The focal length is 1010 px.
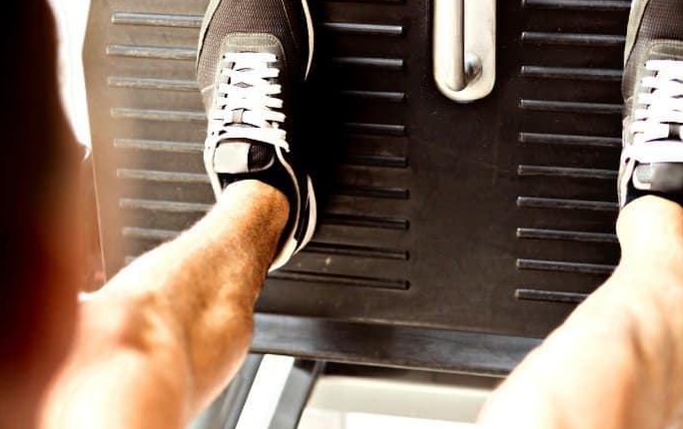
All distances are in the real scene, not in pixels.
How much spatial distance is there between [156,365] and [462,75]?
566 millimetres

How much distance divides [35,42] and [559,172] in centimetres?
84

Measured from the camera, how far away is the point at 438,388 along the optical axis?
1449 mm

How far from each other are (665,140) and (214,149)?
507 mm

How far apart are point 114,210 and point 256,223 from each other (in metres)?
0.29

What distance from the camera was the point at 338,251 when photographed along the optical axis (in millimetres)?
1297

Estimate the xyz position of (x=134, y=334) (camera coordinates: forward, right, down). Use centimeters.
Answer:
(82, -17, 10)

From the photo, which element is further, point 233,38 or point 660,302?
point 233,38

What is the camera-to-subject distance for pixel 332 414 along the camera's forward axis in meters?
1.48

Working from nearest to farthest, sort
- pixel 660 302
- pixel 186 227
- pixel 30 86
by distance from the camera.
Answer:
pixel 30 86
pixel 660 302
pixel 186 227

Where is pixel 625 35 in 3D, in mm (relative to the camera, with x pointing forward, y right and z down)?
(1182, 322, -202)

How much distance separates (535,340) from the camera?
4.25 ft

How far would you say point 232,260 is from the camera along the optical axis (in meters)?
1.05

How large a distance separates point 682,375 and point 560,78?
1.42ft

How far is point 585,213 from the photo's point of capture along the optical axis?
1.23m

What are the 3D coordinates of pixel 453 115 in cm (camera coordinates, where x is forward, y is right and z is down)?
(123, 13, -12)

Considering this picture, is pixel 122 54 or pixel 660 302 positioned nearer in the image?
pixel 660 302

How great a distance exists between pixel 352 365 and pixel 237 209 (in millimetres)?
414

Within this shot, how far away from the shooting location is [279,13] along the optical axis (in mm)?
1187

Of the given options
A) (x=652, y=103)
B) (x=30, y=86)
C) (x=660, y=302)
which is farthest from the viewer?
(x=652, y=103)

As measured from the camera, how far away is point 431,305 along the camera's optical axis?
4.24 ft

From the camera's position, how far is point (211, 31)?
4.02 ft
